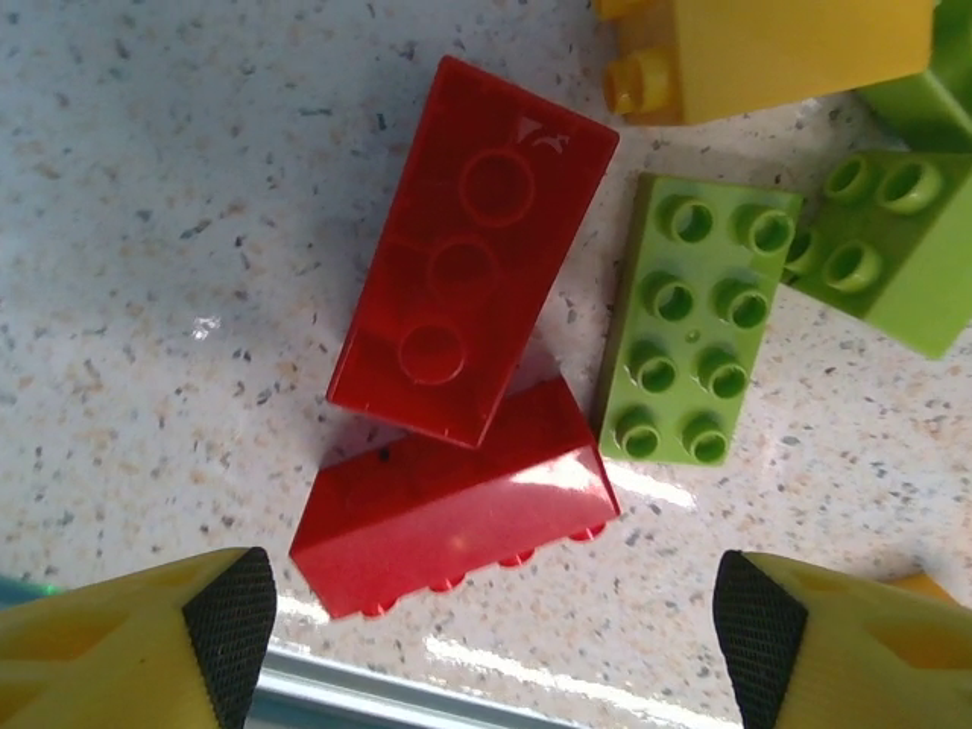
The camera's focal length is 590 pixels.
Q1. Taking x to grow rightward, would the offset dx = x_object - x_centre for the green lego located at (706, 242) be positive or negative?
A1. positive

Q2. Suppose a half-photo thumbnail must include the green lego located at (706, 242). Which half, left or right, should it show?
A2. right

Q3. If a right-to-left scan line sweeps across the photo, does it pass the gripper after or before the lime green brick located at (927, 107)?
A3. after

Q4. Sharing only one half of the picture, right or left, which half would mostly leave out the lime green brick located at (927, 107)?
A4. left

